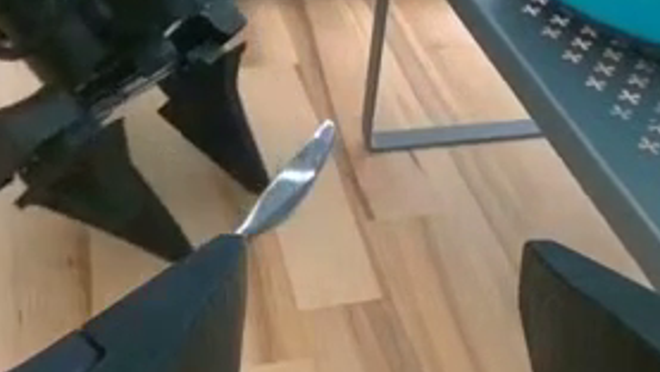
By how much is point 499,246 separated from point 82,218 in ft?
0.684

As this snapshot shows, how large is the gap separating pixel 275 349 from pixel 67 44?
0.533ft

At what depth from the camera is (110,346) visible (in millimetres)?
72

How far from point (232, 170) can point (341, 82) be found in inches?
4.79

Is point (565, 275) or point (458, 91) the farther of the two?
point (458, 91)

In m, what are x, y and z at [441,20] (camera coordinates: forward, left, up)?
(0.582, -0.085, 0.127)

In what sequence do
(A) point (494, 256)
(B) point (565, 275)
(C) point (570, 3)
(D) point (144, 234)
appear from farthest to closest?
(A) point (494, 256), (D) point (144, 234), (C) point (570, 3), (B) point (565, 275)

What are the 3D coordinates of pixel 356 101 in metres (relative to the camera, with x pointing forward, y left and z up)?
(0.493, -0.017, 0.055)

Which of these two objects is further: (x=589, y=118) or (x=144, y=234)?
(x=144, y=234)

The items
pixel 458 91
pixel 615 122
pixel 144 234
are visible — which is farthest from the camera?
pixel 458 91

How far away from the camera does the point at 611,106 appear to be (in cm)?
23.9

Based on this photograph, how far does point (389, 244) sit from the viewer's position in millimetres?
401

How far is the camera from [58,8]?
0.331 m

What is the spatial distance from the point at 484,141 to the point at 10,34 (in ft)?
0.902

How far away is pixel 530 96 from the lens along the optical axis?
25.1cm

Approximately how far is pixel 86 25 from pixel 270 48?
208 mm

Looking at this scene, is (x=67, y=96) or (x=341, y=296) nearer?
(x=67, y=96)

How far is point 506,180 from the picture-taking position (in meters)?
0.448

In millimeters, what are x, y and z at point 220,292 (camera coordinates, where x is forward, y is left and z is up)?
(87, 12, -12)

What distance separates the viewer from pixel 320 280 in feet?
1.246

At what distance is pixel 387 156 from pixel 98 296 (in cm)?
18.2

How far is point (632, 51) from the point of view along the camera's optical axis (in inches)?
10.47

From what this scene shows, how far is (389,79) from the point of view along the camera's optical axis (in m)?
0.515
